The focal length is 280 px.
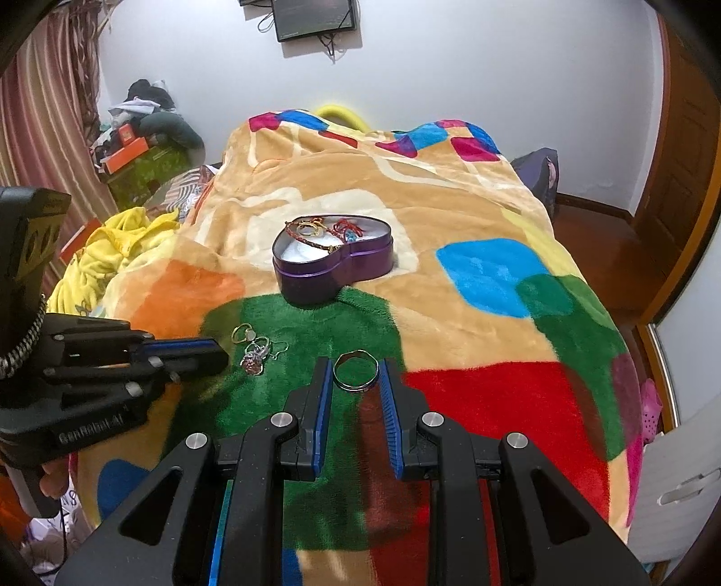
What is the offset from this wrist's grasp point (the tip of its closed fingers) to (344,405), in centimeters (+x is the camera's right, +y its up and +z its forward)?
(-0.5, -2.5, 2.1)

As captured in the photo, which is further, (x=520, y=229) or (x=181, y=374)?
(x=520, y=229)

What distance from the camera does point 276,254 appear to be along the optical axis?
0.206 m

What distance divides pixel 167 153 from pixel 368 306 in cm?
185.5

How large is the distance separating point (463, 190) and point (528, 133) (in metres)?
1.356

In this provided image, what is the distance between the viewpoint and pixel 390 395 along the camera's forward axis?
0.094 m

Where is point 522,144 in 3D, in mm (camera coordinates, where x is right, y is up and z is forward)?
(960, 854, 1161)

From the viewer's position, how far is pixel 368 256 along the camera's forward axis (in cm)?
21.4

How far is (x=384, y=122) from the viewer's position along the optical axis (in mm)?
1267

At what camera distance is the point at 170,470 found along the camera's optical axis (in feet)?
0.167

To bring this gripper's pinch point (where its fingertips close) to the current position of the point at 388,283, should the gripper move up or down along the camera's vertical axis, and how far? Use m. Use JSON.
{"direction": "up", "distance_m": 0.048}

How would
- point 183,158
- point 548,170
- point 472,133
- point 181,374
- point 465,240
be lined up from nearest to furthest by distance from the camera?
point 181,374 → point 465,240 → point 472,133 → point 548,170 → point 183,158

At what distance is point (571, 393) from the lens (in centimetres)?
12.4

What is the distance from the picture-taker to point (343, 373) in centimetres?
16.6

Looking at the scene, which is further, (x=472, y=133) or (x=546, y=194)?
(x=546, y=194)

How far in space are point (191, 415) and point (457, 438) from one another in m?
0.158

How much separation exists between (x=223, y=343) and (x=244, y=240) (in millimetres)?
148

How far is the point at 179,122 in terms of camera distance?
4.012ft

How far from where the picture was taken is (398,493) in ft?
0.362

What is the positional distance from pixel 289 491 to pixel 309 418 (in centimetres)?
7.3

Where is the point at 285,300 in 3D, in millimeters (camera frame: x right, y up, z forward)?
(-52, -2, 221)

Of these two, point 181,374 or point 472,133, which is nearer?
point 181,374

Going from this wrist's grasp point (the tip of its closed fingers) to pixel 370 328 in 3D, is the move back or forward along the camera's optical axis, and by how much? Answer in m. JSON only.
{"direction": "forward", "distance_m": 0.055}

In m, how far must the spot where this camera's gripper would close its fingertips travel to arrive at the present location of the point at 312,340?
0.065

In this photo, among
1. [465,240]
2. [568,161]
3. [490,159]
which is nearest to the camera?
[465,240]

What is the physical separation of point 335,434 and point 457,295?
13.0 centimetres

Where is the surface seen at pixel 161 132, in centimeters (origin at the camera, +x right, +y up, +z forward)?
(-115.3, 100.9, 117.4)
